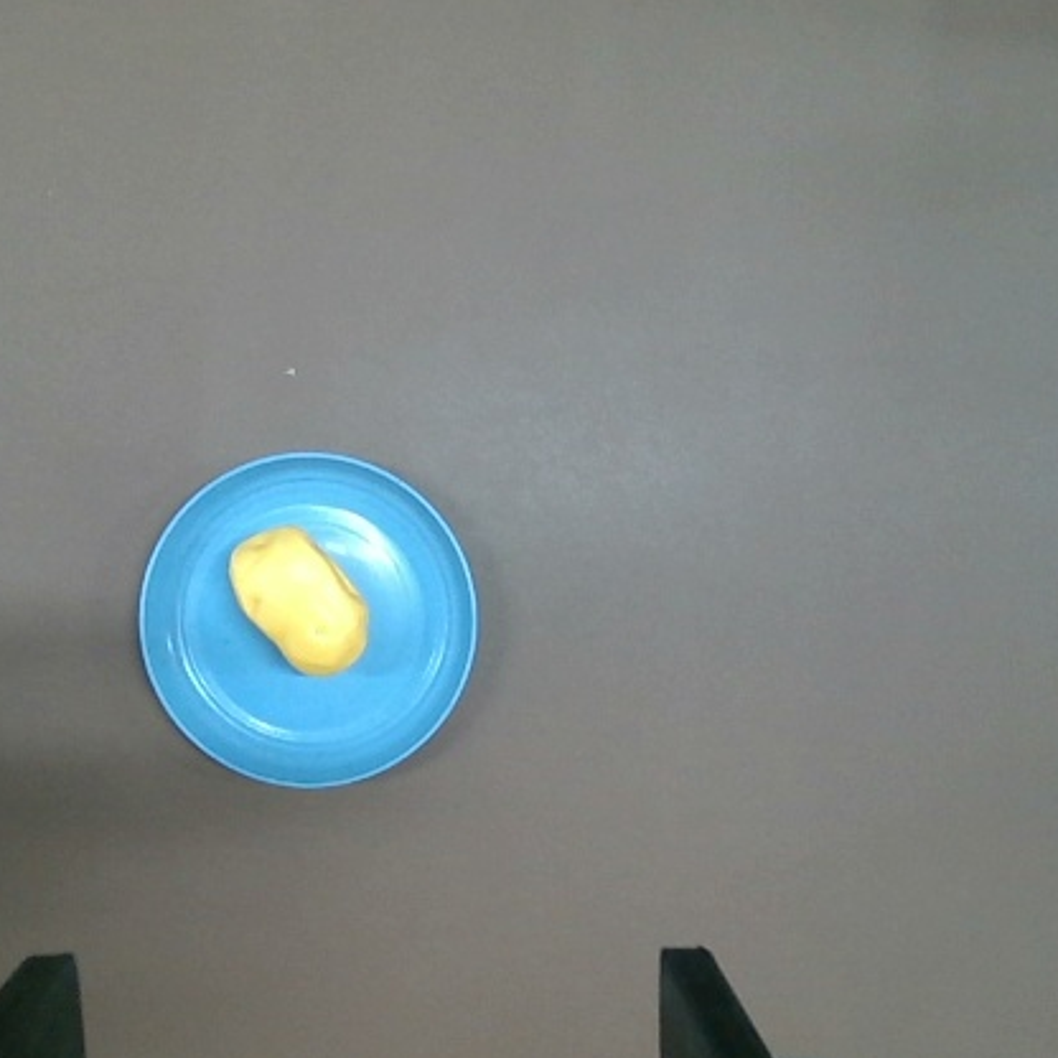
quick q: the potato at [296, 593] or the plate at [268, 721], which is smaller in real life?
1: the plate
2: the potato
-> 2
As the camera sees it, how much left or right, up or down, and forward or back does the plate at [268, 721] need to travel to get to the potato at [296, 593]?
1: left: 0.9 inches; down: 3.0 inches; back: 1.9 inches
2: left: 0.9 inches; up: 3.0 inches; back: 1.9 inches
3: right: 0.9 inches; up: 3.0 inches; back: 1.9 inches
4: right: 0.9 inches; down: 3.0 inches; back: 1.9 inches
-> 3
